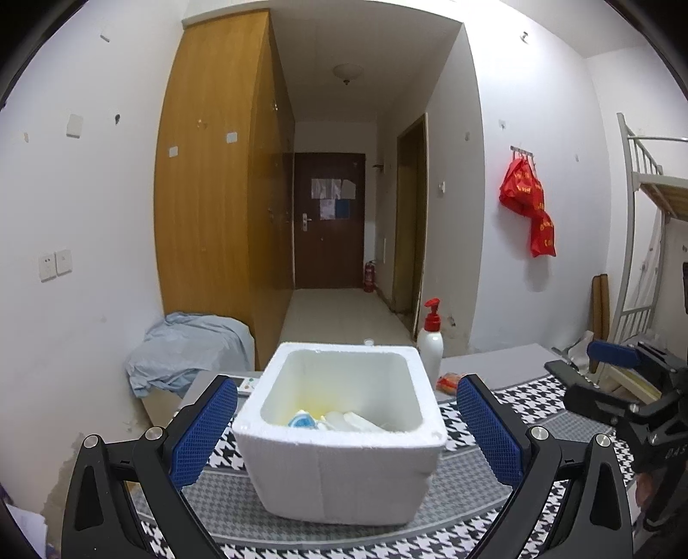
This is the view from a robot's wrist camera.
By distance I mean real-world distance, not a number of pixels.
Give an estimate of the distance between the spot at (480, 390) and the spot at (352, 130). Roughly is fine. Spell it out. four hundred fifteen centimetres
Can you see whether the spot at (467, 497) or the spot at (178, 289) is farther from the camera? the spot at (178, 289)
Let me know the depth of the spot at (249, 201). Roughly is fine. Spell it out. one hundred twenty-six centimetres
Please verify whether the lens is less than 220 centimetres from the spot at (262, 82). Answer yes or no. yes
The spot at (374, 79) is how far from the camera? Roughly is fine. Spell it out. two hundred centimetres
